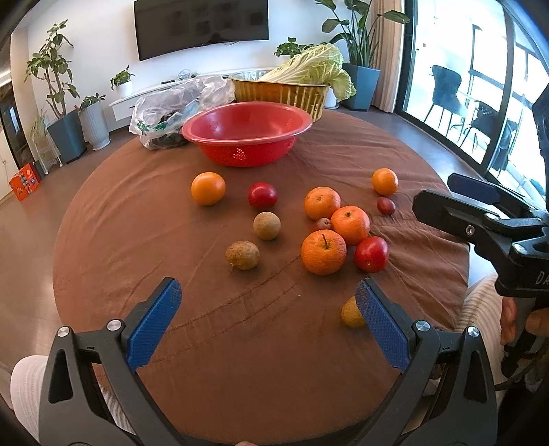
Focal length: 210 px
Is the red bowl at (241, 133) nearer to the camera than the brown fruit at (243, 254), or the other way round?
brown fruit

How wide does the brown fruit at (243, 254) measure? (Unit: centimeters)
2.8

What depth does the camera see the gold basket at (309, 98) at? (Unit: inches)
14.7

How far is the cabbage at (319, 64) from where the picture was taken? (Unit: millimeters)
327

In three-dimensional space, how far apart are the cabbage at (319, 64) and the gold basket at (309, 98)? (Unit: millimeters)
78

